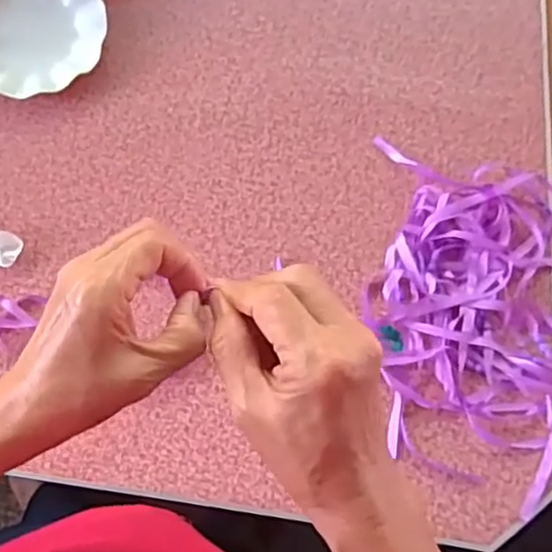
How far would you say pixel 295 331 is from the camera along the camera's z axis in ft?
1.00

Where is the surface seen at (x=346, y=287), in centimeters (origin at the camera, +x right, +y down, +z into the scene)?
(6.7, 1.0, 70.5)

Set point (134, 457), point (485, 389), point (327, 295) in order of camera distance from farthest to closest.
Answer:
point (485, 389)
point (134, 457)
point (327, 295)

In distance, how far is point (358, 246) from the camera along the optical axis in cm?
72.3

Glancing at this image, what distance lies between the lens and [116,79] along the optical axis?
28.48 inches

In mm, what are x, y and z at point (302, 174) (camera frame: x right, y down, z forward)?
(23, -114, 731)

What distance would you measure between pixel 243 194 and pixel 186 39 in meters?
0.20

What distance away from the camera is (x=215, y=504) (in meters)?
0.63

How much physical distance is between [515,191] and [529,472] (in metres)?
0.29

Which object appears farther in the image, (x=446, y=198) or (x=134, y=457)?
(x=446, y=198)

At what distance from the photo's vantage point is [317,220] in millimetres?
720

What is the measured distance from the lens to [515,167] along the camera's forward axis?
2.524ft

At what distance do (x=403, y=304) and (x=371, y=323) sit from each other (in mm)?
38

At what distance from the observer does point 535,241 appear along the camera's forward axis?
73.8cm

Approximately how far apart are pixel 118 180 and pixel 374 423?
0.47m

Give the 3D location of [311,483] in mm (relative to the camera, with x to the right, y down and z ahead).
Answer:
(13, 97, 313)

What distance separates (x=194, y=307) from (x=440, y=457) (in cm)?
42.1

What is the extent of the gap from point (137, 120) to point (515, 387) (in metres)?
0.48

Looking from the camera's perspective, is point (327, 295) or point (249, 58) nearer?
point (327, 295)

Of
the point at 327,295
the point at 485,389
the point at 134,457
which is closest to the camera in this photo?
the point at 327,295

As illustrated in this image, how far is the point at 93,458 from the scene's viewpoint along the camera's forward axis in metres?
0.62

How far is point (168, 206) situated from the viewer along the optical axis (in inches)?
27.43

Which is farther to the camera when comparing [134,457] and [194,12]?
[194,12]
